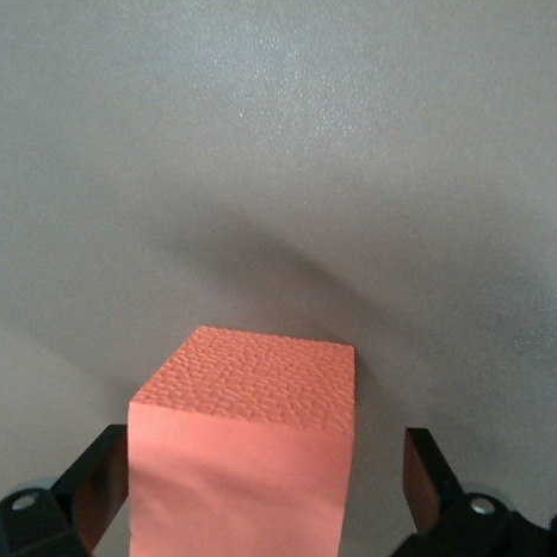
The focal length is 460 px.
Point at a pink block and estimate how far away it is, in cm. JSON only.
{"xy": [240, 426], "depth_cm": 12.3}
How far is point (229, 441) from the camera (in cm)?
12.5
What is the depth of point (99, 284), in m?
0.182
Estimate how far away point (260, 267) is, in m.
0.173
